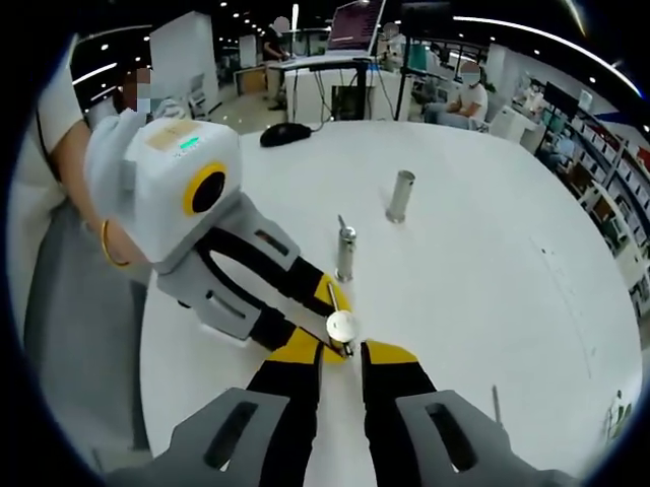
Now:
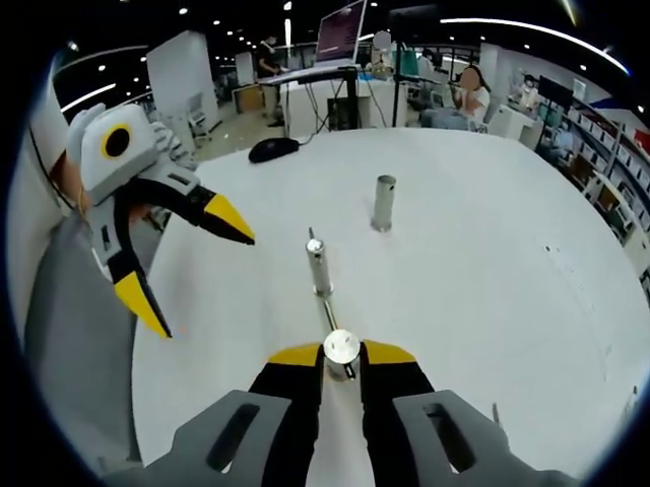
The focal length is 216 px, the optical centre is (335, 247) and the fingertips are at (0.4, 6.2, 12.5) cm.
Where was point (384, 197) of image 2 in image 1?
[402, 191]
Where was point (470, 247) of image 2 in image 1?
[475, 244]
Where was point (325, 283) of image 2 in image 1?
[347, 269]
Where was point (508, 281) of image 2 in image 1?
[507, 279]
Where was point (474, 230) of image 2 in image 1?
[479, 229]
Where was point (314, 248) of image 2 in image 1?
[347, 235]
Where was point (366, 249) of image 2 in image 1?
[381, 238]
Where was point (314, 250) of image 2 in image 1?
[347, 237]
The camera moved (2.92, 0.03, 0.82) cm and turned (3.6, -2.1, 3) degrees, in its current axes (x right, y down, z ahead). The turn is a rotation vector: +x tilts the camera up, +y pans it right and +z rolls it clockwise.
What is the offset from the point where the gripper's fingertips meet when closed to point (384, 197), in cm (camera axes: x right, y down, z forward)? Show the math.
Match in image 1: (402, 191)
Lens distortion: too large to triangulate
Depth by eye: about 21.7 cm
Right of the camera: about 5.1 cm
Down from the camera: about -5.2 cm
From the fingertips = (right, down, depth) - fingertips = (5.1, -5.2, 21.7) - (0.4, 6.2, 12.5) = (4.7, -11.4, 9.2) cm
Would the fingertips close on that exact spot? no
